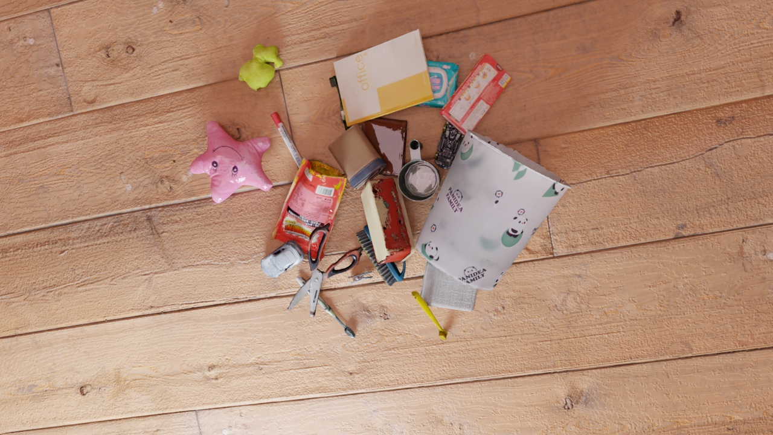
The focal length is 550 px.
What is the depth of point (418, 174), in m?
1.109
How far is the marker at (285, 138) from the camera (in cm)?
123.0
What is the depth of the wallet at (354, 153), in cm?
118.2
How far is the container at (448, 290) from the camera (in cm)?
117.8
